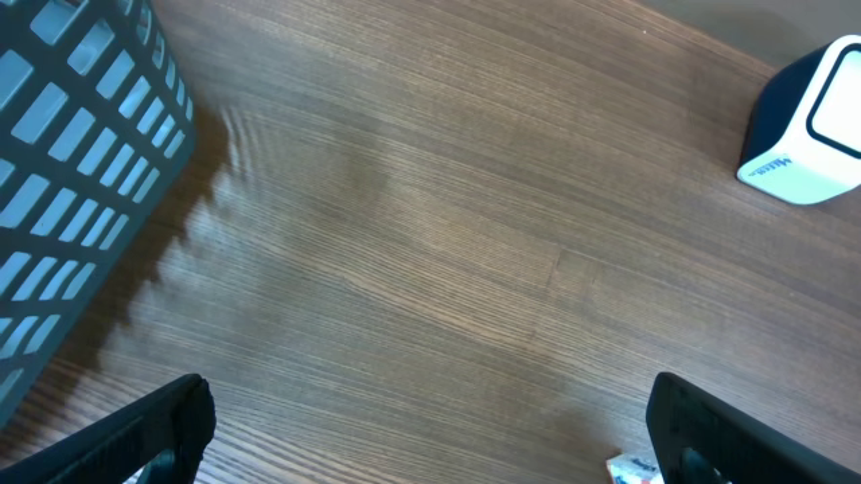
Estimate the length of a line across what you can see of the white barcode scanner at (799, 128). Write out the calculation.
Real size: about 13.1 cm
Edges: (799, 61), (799, 203)
Apparent size = 203 - 61 = 142 px
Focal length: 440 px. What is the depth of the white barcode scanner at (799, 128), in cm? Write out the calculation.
Depth = focal length * real size / apparent size = 440 * 13.1 / 142 = 40.6 cm
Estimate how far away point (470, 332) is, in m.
0.358
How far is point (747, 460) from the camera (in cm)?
6.5
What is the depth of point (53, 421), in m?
0.301
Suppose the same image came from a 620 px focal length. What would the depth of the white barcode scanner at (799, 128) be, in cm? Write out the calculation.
Depth = focal length * real size / apparent size = 620 * 13.1 / 142 = 57.2 cm
